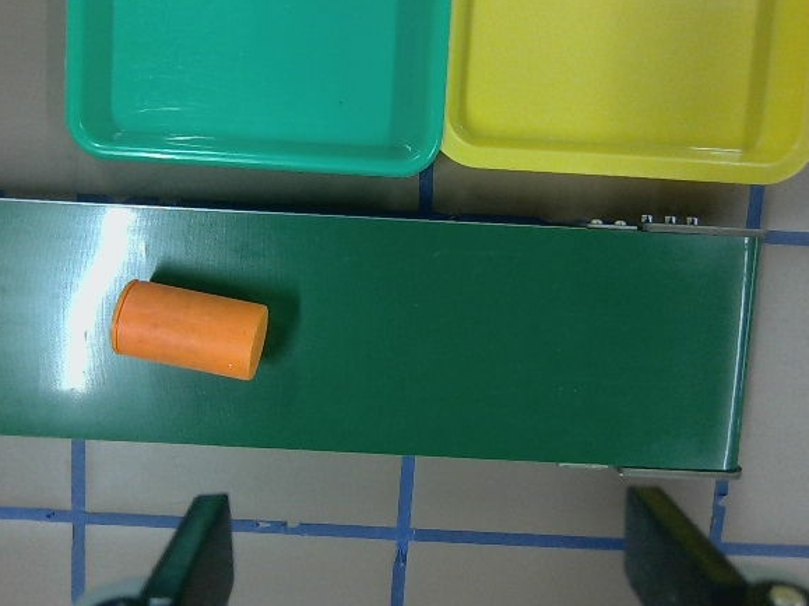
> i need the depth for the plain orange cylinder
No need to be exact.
0.38 m
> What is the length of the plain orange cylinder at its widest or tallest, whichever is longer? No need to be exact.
0.09 m
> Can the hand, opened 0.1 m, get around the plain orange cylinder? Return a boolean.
true
